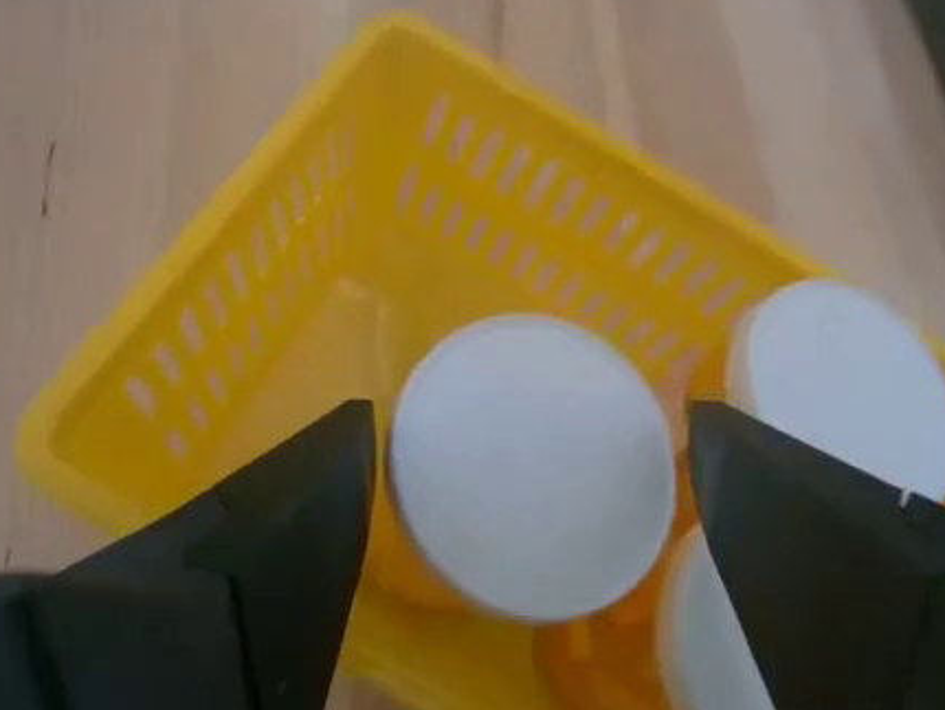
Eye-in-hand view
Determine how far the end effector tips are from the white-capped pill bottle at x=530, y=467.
0.7 cm
